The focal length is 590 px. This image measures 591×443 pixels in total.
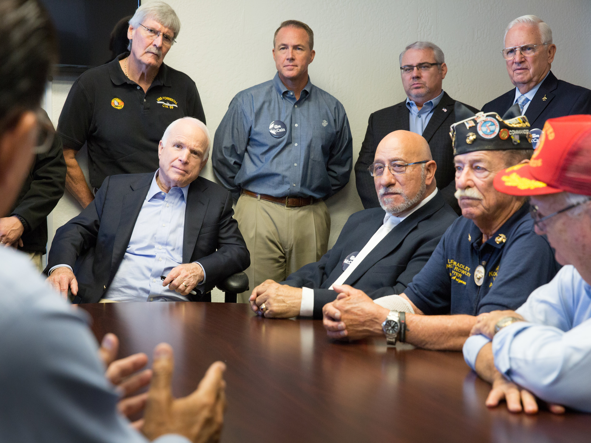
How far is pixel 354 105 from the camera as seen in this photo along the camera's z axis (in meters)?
4.57

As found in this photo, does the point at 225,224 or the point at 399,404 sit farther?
the point at 225,224

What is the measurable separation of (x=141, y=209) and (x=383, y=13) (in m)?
2.66

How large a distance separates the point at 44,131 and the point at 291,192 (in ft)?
10.5

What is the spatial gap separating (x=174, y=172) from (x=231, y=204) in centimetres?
37

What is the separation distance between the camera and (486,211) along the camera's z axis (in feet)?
6.01

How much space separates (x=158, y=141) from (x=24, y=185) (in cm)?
81

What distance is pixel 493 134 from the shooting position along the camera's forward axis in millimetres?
1902

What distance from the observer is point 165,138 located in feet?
10.2

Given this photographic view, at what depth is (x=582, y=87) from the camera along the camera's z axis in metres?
4.10

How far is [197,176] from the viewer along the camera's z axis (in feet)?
10.2

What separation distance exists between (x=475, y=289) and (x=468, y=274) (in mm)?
58

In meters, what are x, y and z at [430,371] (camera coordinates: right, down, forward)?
(0.32, 0.36, 1.41)

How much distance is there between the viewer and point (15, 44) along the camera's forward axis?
0.59 metres

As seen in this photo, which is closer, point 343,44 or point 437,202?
point 437,202

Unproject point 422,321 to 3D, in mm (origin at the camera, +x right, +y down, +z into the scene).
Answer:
(355, 280, 1657)

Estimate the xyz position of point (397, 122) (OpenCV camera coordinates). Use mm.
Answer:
(706, -681, 4074)

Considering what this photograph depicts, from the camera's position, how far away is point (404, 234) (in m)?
2.46

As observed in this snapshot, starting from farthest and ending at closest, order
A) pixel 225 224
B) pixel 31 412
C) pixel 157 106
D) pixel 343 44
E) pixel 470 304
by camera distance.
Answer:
pixel 343 44 > pixel 157 106 > pixel 225 224 > pixel 470 304 > pixel 31 412

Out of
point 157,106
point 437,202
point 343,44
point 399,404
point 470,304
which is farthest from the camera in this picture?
point 343,44

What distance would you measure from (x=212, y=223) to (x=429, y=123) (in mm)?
1767

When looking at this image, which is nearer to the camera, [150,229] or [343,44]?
[150,229]

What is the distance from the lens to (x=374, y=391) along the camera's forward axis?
124cm
